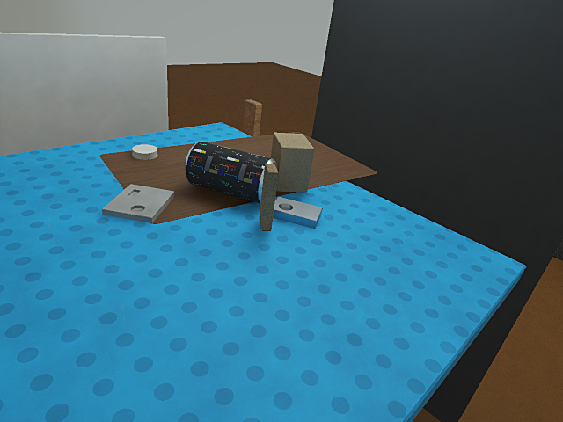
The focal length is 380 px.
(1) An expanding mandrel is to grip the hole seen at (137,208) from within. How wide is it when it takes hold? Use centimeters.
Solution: around 1.7 cm
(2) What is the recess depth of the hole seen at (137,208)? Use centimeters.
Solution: around 0.4 cm
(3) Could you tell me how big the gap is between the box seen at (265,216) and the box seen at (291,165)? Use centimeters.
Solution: around 8.8 cm
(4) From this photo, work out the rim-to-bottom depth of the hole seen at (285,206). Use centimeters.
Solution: around 0.7 cm
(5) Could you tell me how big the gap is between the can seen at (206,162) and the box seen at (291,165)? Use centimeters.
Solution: around 0.7 cm
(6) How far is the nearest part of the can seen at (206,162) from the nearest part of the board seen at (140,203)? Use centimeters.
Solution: around 2.9 cm
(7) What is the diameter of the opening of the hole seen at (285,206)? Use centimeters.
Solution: around 2.0 cm
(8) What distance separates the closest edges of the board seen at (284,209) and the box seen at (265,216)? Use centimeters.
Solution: around 0.9 cm
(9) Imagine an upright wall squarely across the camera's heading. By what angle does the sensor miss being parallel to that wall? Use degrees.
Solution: around 29°
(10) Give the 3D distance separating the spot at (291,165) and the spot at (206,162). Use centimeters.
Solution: around 12.8 cm
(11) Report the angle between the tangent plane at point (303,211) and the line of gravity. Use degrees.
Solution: around 90°
